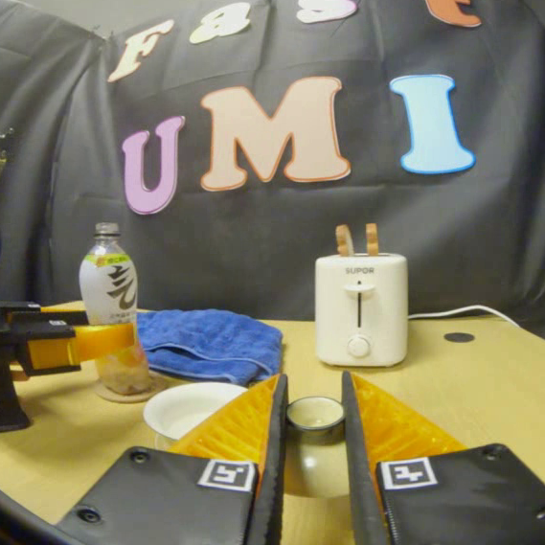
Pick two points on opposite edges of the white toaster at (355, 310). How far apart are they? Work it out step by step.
Physical size ~ 12.8 cm
Opposite edges: (315, 310), (407, 310)
Apparent size = 407 - 315 = 92 px
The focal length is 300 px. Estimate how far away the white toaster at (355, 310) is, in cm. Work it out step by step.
Depth = focal length * physical size / apparent size = 300 * 12.8 / 92 = 41.7 cm
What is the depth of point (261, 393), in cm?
12.4
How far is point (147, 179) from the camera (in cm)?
79.6
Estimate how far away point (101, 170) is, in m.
0.82
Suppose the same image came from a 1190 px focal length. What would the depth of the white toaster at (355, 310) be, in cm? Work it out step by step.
Depth = focal length * physical size / apparent size = 1190 * 12.8 / 92 = 165.6 cm
